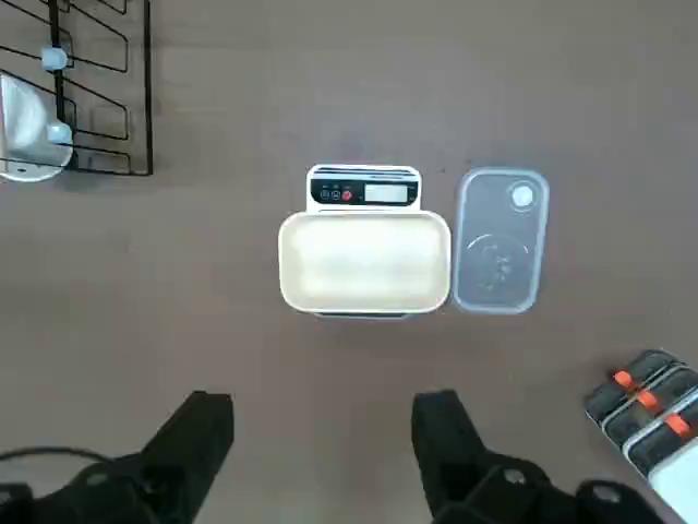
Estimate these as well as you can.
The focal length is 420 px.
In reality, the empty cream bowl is 12cm wide.
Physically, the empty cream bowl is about 20cm in length.
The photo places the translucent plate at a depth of 56cm.
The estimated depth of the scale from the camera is 55cm.
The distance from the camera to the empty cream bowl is 54cm.
